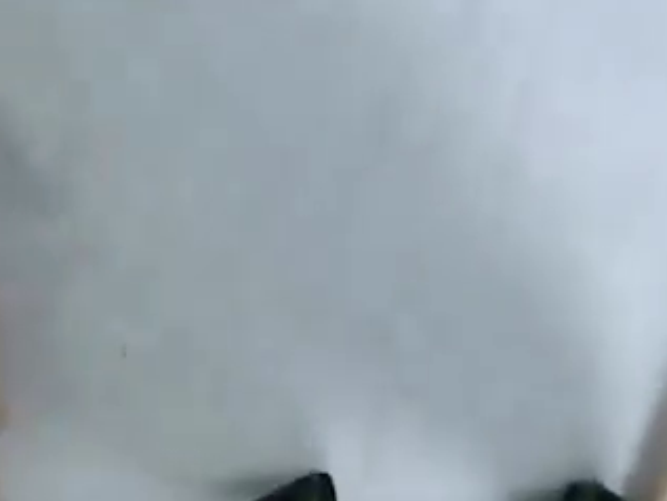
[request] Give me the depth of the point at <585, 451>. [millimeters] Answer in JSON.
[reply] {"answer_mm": 135}
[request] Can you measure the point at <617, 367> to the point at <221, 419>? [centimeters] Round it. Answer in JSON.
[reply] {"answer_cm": 6}
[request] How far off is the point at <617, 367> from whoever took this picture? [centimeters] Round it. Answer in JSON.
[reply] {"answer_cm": 13}
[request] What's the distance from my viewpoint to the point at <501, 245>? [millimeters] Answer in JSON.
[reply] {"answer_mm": 125}
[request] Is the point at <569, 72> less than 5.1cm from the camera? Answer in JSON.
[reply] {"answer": false}
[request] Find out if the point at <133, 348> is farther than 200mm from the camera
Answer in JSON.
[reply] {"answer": false}
